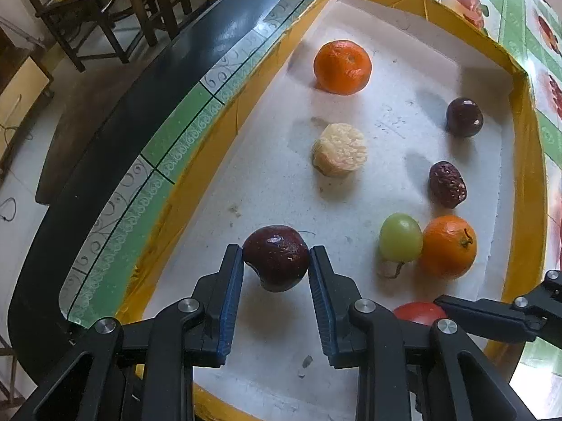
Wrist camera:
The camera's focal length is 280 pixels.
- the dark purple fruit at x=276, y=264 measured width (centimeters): 2.5
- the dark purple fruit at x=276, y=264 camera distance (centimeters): 11.1
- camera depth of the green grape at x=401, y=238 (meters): 0.130
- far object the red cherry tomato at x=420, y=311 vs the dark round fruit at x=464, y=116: dark round fruit
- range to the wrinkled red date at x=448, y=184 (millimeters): 144
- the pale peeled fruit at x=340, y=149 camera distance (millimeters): 149
